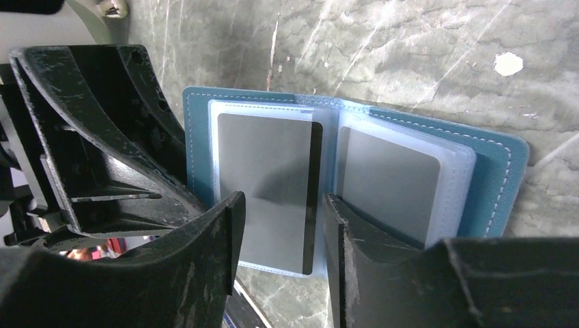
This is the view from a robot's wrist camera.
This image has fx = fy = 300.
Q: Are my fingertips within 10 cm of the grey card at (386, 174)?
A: yes
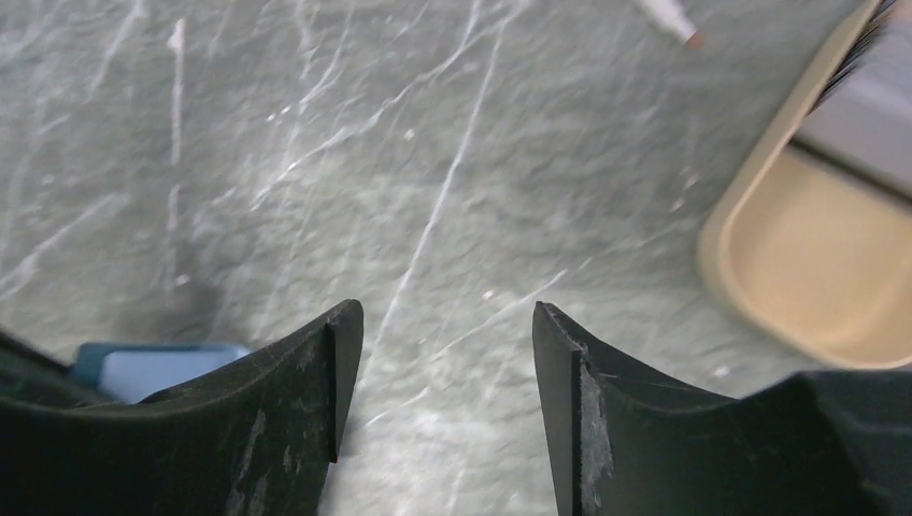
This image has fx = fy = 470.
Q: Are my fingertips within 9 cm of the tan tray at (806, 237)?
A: no
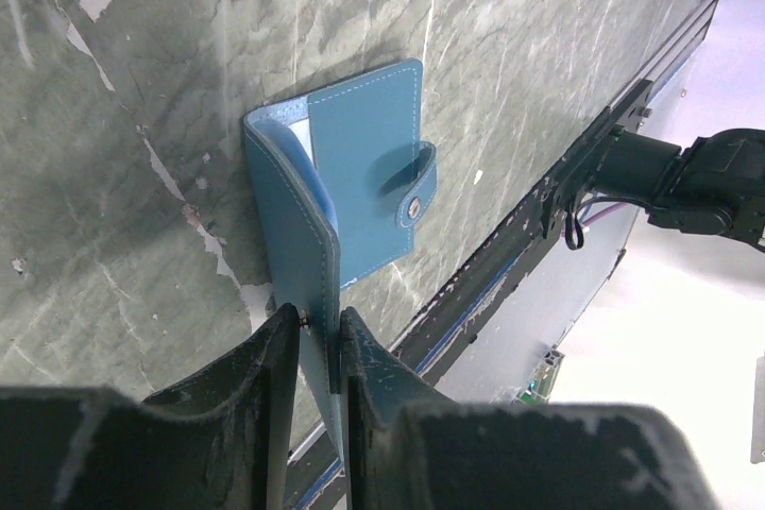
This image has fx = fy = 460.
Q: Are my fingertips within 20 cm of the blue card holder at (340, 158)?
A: yes
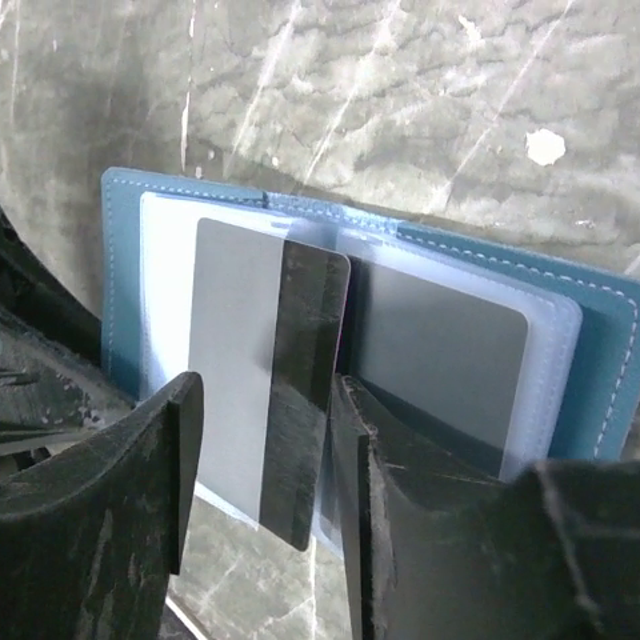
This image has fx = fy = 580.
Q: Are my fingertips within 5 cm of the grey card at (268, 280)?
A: yes
